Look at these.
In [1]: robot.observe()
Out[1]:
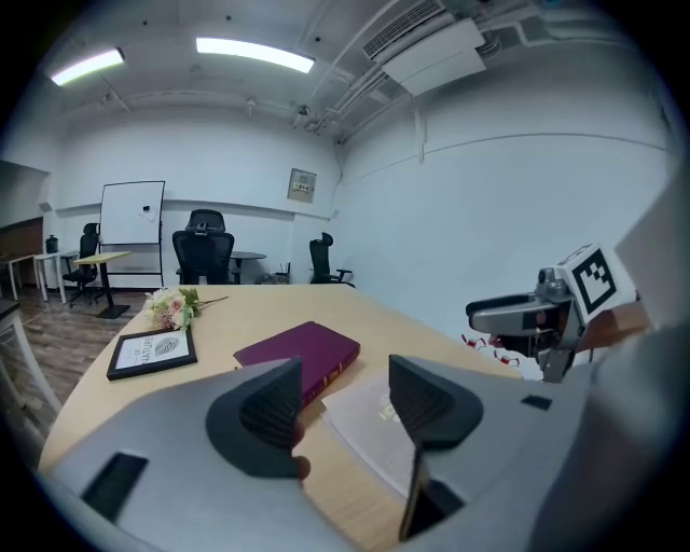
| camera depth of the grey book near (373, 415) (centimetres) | 18.4 |
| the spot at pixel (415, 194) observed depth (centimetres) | 148.7 |
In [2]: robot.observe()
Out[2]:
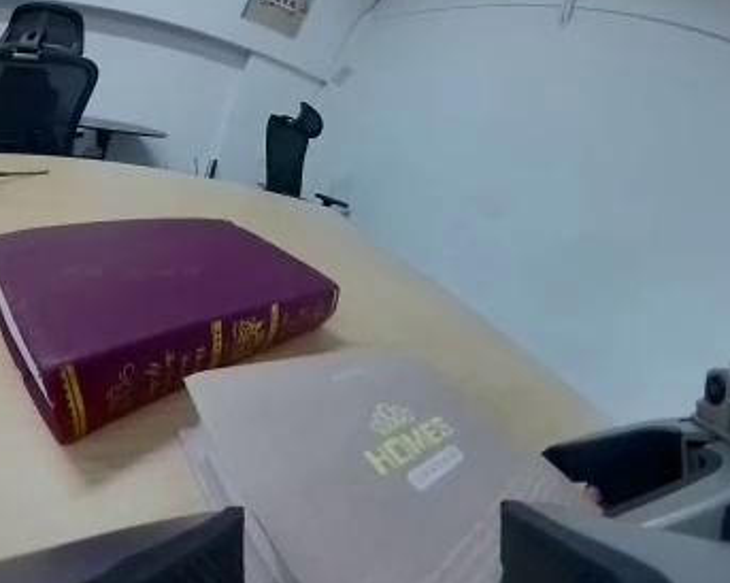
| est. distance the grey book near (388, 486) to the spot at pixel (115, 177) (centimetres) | 65.7 |
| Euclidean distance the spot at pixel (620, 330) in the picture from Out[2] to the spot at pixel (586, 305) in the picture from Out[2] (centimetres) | 16.2 |
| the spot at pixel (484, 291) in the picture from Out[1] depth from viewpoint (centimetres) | 99.3 |
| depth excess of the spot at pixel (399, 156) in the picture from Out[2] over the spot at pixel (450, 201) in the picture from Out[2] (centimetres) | 30.2 |
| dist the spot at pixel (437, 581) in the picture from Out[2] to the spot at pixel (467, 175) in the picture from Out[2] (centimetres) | 170.3 |
